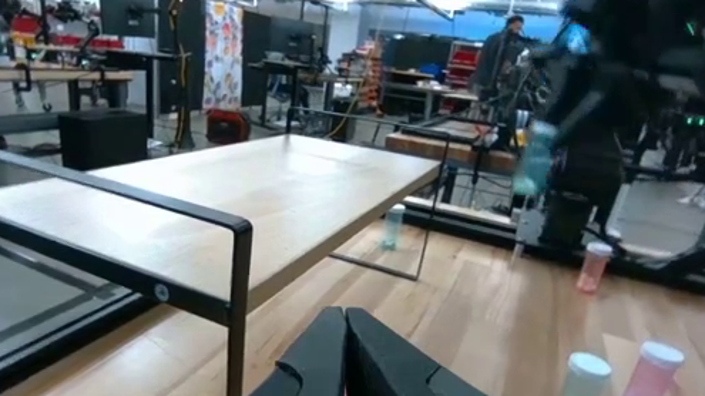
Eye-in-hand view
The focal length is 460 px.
**lateral delta fingertips to the white cap seen at (658, 353)**
0.246 m right

**Tool tip moves 0.14 m along its heading. Still short of the white cap seen at (658, 353) afterwards?**
yes

**Estimate the vertical offset, in the gripper's frame, from the end-effector axis to the white cap seen at (658, 353).**
0.131 m down

